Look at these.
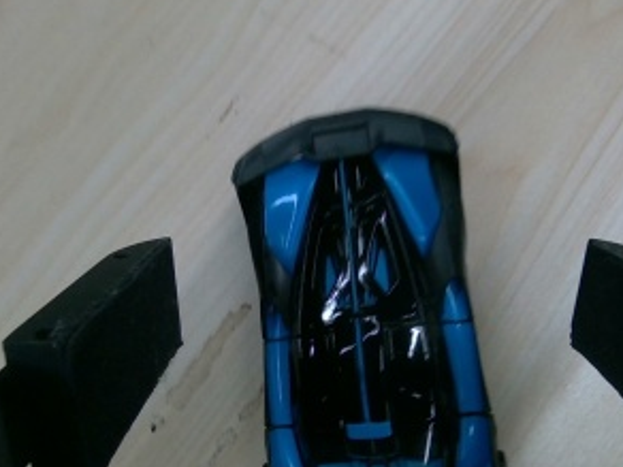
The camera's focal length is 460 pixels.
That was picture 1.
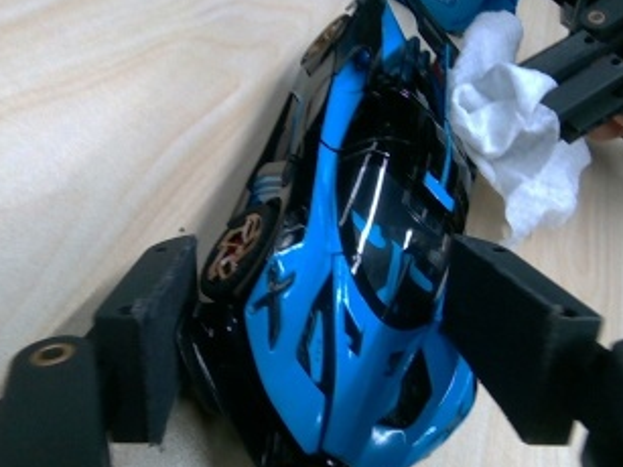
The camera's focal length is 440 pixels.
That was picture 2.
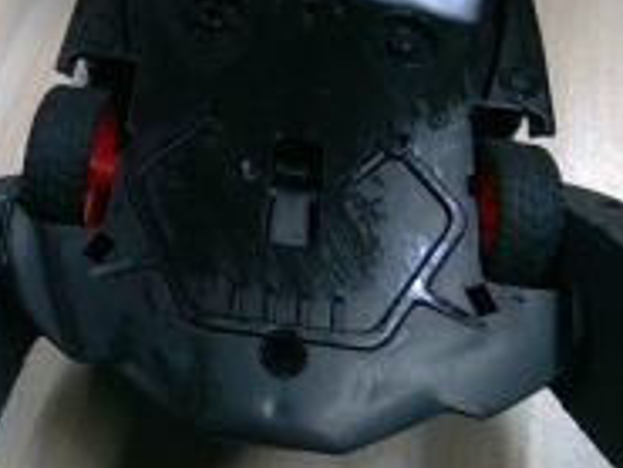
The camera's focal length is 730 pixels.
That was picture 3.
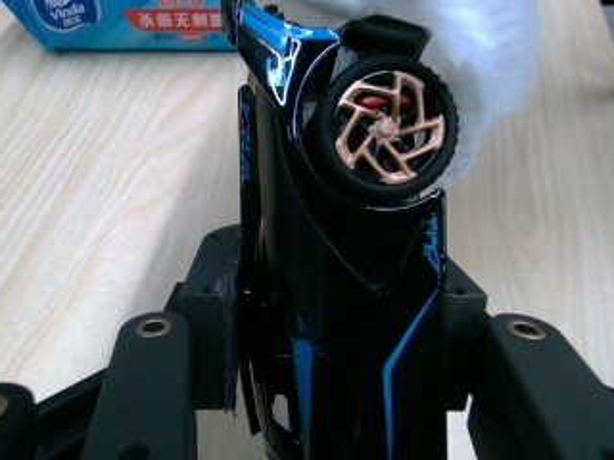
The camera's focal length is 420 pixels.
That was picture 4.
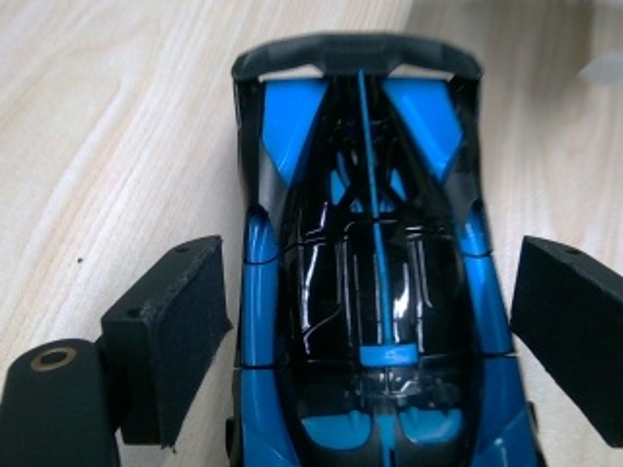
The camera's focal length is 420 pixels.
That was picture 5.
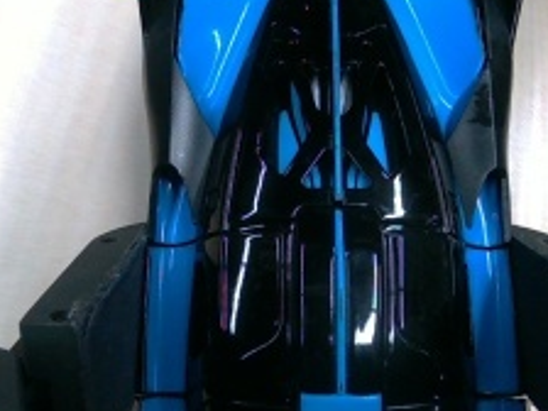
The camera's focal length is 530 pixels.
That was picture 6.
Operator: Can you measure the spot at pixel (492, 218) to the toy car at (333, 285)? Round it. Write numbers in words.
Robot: Three centimetres
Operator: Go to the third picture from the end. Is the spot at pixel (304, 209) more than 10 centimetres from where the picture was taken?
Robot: No
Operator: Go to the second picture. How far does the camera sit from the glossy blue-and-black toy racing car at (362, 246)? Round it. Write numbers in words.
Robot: Eight centimetres
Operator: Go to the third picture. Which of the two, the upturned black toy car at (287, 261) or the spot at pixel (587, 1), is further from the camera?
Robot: The spot at pixel (587, 1)
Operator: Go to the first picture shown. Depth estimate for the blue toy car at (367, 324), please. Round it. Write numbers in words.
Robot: Thirteen centimetres
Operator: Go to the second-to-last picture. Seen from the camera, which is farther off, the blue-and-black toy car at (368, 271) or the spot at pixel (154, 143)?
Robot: The spot at pixel (154, 143)
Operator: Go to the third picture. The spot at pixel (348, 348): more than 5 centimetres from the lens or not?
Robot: Yes
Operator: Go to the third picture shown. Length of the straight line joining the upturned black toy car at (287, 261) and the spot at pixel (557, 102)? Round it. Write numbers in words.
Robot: Nine centimetres
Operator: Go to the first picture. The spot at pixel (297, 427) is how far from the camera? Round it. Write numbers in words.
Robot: Thirteen centimetres
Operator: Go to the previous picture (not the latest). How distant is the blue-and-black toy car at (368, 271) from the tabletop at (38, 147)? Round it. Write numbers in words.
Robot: Twelve centimetres
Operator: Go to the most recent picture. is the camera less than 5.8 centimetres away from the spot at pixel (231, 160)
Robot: No
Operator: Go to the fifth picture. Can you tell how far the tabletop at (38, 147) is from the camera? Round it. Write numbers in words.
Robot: Fourteen centimetres
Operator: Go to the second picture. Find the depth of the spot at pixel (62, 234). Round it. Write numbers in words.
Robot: Ten centimetres
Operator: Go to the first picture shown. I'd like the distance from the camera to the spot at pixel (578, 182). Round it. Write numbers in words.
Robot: Fifteen centimetres
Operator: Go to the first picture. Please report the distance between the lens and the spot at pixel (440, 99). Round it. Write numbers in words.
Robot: Seventeen centimetres
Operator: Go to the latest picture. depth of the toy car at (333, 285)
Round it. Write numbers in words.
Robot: Seven centimetres
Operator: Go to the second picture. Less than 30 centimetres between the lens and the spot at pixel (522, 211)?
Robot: Yes
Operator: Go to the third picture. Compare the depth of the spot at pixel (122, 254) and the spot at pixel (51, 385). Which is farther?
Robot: The spot at pixel (51, 385)
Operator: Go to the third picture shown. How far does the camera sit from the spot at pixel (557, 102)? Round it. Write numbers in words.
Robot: Fourteen centimetres
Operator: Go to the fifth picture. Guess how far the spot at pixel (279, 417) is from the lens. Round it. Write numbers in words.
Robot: Eight centimetres
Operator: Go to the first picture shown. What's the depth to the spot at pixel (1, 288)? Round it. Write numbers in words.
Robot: Twenty centimetres
